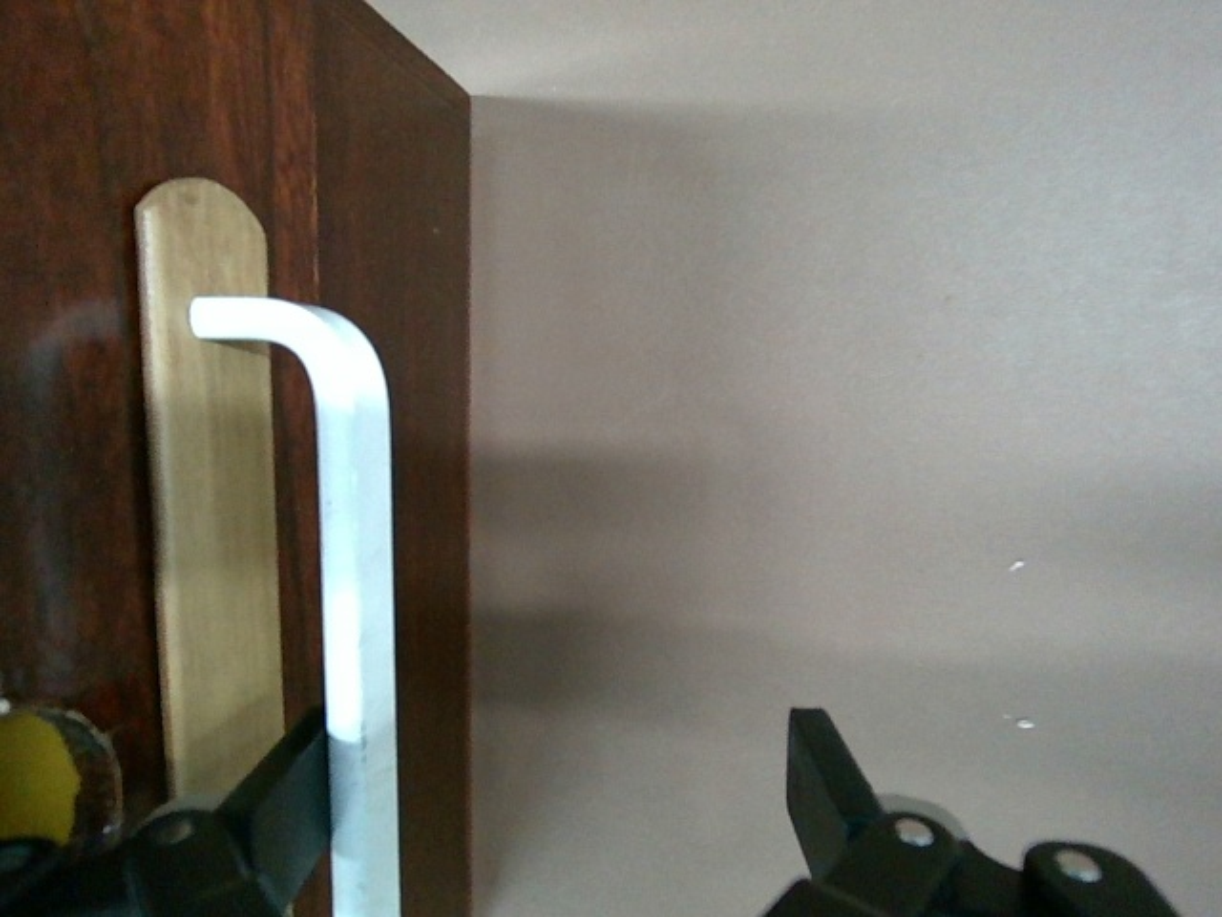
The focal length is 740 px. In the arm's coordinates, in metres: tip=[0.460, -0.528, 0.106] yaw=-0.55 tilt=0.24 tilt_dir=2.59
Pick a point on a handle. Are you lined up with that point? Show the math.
Handle: at (337, 354)
Spot straight below the gripper: (663, 605)
Offset right in the picture ≈ -0.030 m
Offset up in the picture ≈ 0.086 m
Picture right, in the arm's axes = (cos(yaw), sin(yaw)) = (cos(-0.55), sin(-0.55)) = (0.853, -0.523)
Picture up, in the arm's axes = (-sin(yaw), cos(yaw)) = (0.523, 0.853)
Move = offset right × picture right + offset up × picture up = -0.030 × (0.853, -0.523) + 0.086 × (0.523, 0.853) = (0.019, 0.089) m
Target = tip + move = (0.460, -0.528) + (0.019, 0.089) = (0.479, -0.439) m
Distance to move = √(0.019² + 0.089²) = 0.091 m
Lined up (within 0.02 m)? 0.091 ≥ 0.02, so no
